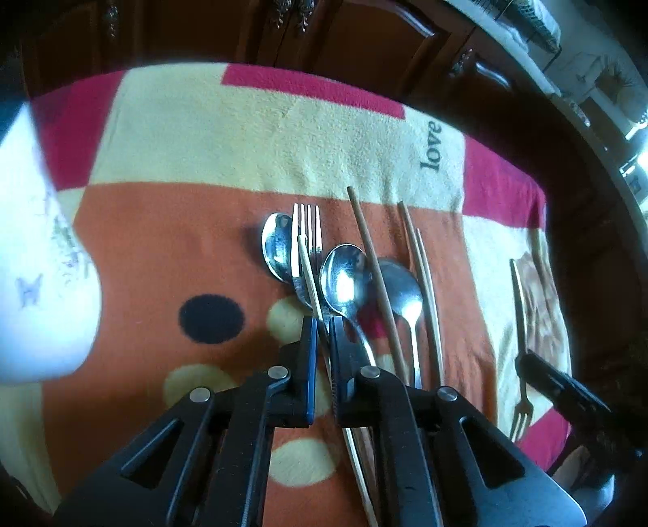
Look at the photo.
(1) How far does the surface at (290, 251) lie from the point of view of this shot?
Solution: 5.6 inches
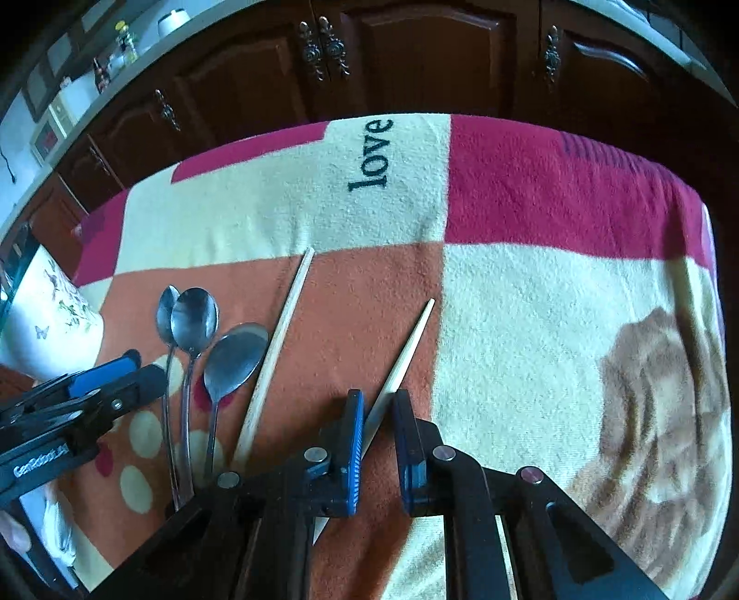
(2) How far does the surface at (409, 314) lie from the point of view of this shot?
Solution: 5.7 inches
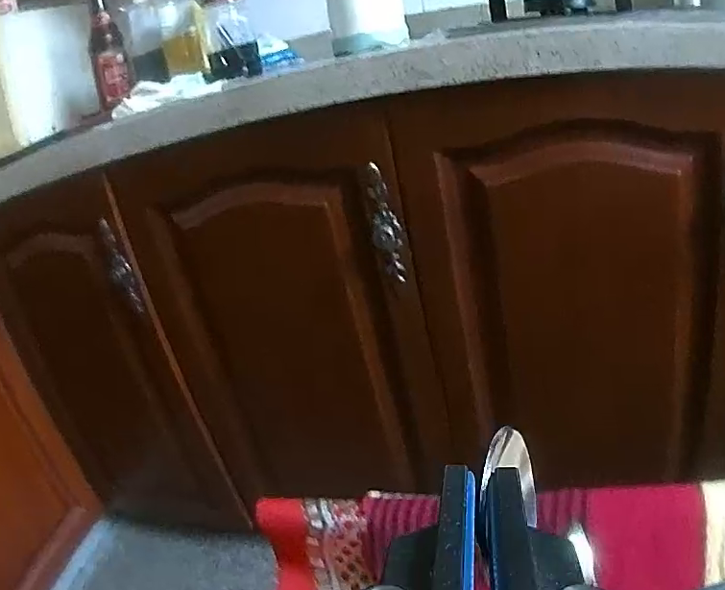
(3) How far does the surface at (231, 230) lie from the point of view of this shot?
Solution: 29.1 inches
